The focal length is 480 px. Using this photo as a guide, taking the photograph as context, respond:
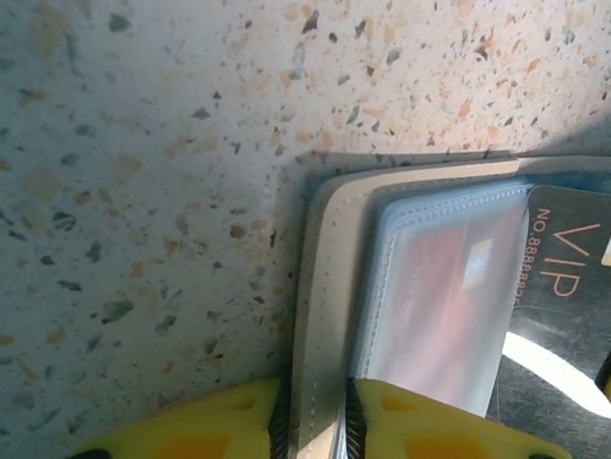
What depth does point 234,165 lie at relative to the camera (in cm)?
6.8

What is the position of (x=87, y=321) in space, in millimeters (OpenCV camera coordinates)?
(-30, 13, 65)

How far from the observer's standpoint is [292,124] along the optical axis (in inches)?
2.80

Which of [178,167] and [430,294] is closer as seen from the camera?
[178,167]

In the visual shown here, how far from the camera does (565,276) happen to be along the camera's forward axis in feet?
0.37

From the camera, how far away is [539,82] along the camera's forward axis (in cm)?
10.2

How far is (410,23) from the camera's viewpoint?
7.6cm

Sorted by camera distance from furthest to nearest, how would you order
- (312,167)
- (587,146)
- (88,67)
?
1. (587,146)
2. (312,167)
3. (88,67)

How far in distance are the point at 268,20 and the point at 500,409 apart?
11.5 centimetres

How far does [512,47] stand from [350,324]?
0.06m

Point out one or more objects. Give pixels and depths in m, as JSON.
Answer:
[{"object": "dark card", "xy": [606, 301], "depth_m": 0.115}]

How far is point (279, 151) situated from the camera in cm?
7.2

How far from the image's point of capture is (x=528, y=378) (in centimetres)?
12.4

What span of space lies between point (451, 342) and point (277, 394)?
1.74 inches

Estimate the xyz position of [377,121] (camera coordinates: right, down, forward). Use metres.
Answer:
(0.012, -0.018, 0.081)

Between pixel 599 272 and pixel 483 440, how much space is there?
0.07 metres

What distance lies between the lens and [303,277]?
0.08 metres

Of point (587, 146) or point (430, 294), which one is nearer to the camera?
point (430, 294)
